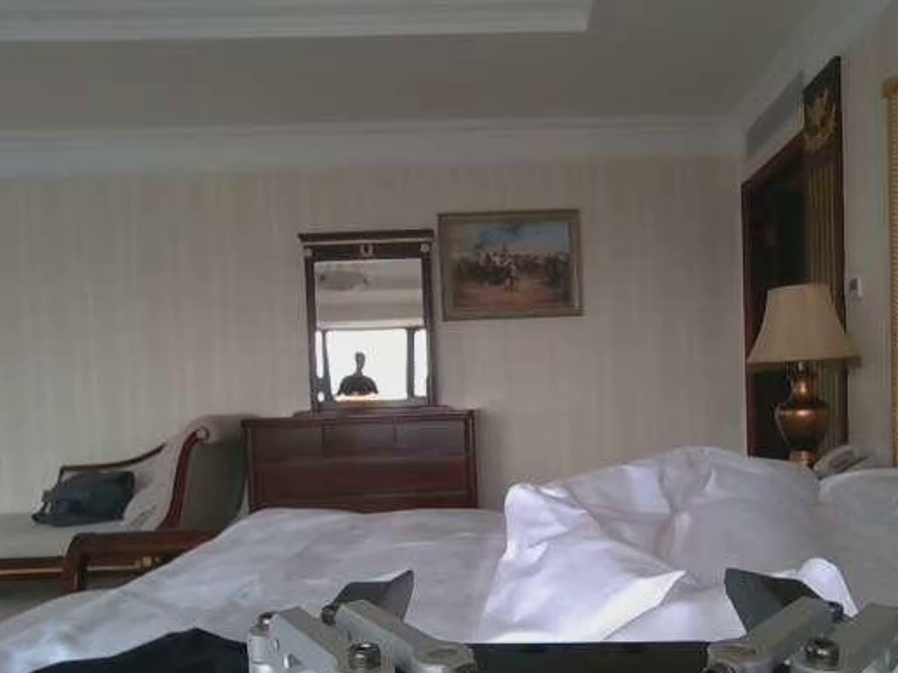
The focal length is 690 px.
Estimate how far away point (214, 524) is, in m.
3.502
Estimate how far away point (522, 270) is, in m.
3.904
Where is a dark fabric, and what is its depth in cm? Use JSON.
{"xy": [87, 496], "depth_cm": 330.6}
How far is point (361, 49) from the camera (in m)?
3.011
